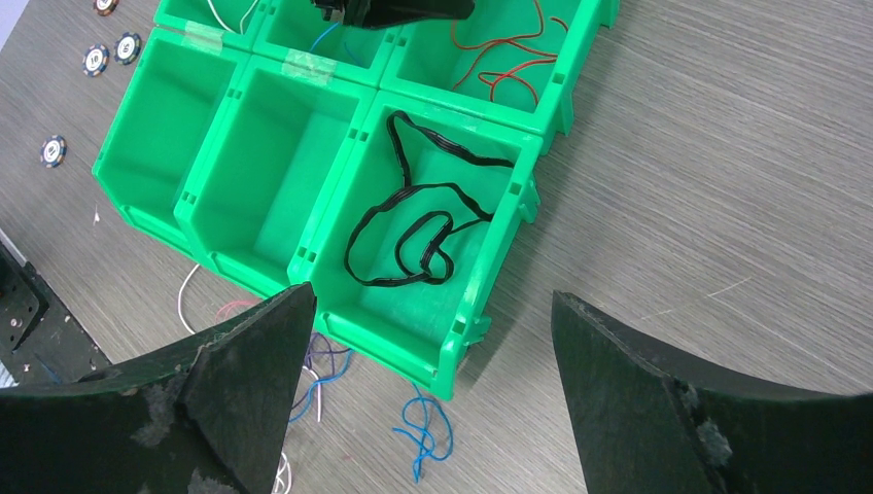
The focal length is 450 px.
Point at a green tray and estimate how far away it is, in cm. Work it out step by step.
Position in the image: (413, 324)
Endpoints: (362, 351), (478, 119)
Apparent size = √((478 − 362)² + (351 − 119)²) = 259 px
True size ≈ 18.3 cm
Depth = focal length × true size ÷ apparent size = 450 × 18.3 ÷ 259 = 31.8 cm
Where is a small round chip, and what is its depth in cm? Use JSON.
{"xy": [129, 45], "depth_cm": 51.2}
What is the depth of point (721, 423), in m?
0.061
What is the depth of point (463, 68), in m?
0.370
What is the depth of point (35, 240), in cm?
52.2
